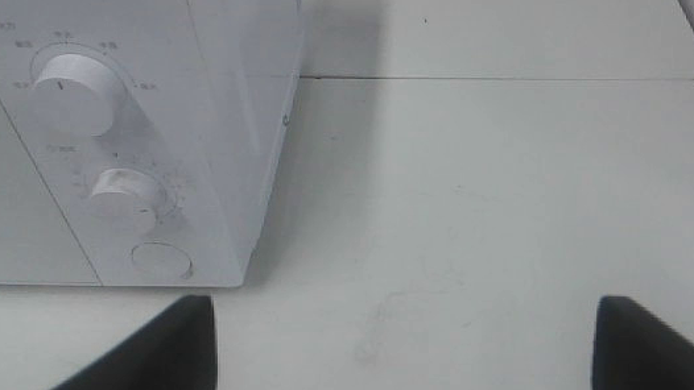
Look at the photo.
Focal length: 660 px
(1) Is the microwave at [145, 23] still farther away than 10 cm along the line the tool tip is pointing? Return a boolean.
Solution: True
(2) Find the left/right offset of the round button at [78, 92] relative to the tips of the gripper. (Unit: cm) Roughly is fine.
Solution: 14 cm left, more or less.
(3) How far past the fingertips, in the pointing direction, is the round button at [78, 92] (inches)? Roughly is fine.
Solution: Around 8 in to go.
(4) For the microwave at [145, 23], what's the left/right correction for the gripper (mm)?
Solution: Around 112 mm left.
